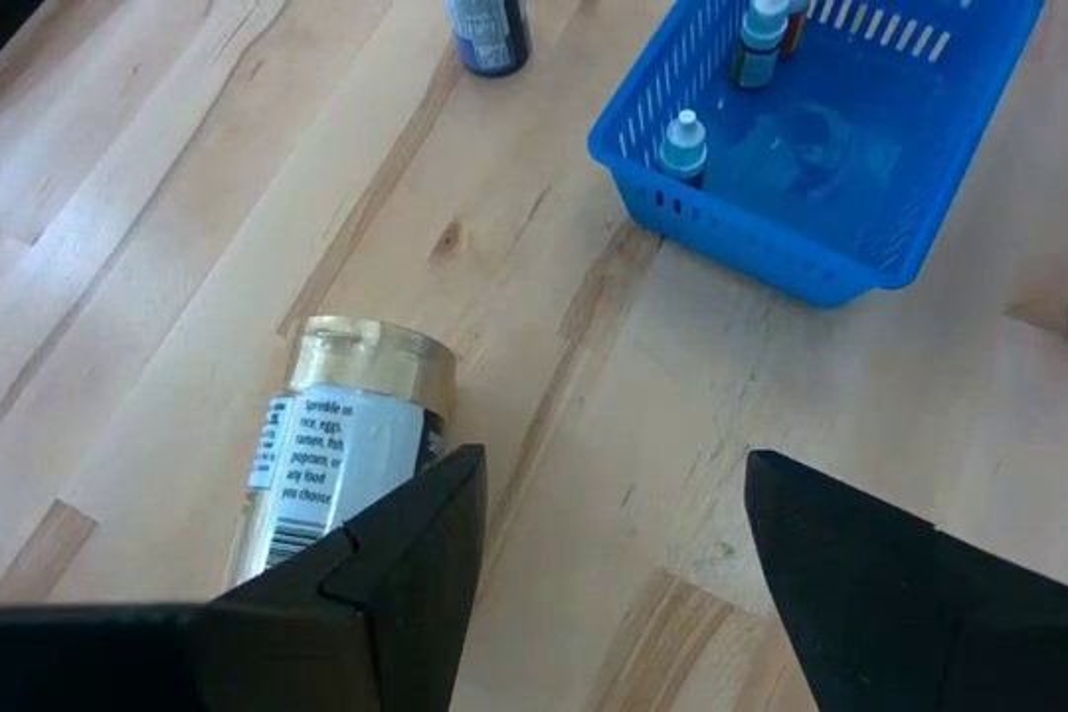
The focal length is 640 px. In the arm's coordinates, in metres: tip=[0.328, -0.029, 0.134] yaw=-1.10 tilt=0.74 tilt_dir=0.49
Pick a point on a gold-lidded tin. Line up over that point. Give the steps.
Gold-lidded tin: at (353, 426)
Going straight down, the gripper lands at: (596, 552)
Gap right in the picture ≈ -0.074 m
Gap up in the picture ≈ 0.032 m
Picture right, in the arm's axes = (cos(yaw), sin(yaw)) = (cos(-1.10), sin(-1.10)) = (0.454, -0.891)
Picture up, in the arm's axes = (-sin(yaw), cos(yaw)) = (0.891, 0.454)
Move = gap right × picture right + gap up × picture up = -0.074 × (0.454, -0.891) + 0.032 × (0.891, 0.454) = (-0.005, 0.080) m
Goal = tip + move = (0.328, -0.029) + (-0.005, 0.080) = (0.323, 0.051) m
Length of the move = √((-0.005)² + 0.080²) = 0.080 m
Lined up already (within 0.02 m)? 0.080 ≥ 0.02, so no
